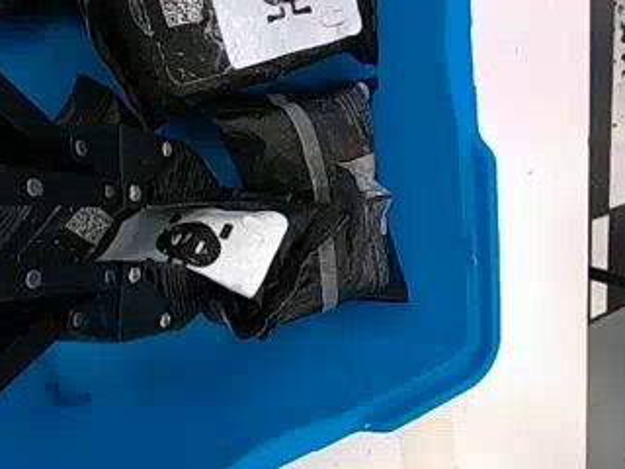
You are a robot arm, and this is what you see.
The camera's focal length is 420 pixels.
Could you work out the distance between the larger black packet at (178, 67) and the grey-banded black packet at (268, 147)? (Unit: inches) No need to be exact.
I'd say 2 inches.
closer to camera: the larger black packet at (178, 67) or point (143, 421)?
The closer one is the larger black packet at (178, 67).
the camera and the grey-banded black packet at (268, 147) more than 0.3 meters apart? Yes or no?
No
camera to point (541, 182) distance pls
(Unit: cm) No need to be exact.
Estimated at 31 centimeters.
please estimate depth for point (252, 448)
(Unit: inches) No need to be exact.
It's 7 inches away.
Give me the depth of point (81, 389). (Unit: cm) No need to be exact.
Roughly 21 centimeters from the viewpoint.
